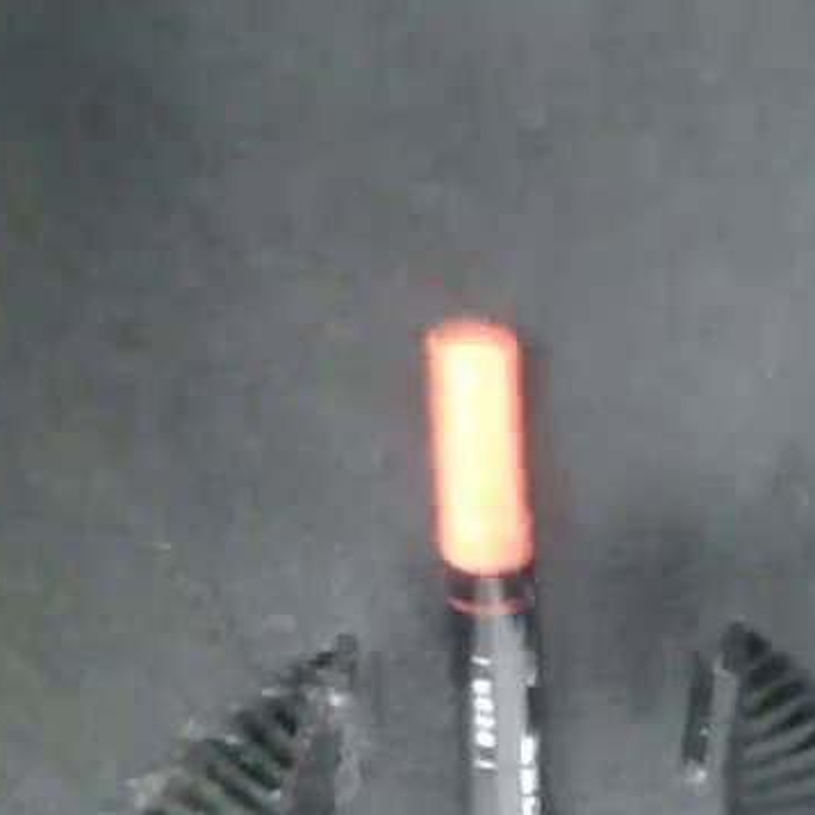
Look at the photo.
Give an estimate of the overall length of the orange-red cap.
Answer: 30 millimeters
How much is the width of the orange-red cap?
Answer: 11 millimeters
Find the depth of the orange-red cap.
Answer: 118 millimeters
